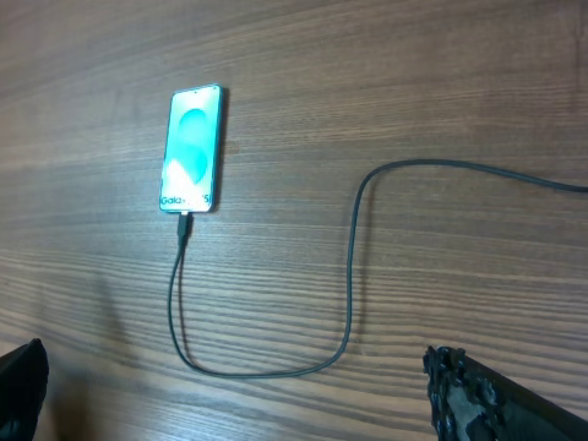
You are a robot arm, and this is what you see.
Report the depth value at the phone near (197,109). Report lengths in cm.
45.2 cm, roughly.
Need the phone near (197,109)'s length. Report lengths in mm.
About 145 mm, I think.
